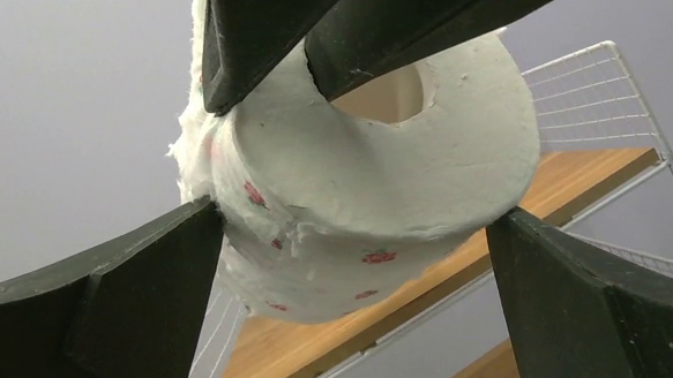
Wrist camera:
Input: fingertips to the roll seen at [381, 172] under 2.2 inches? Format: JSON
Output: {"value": true}
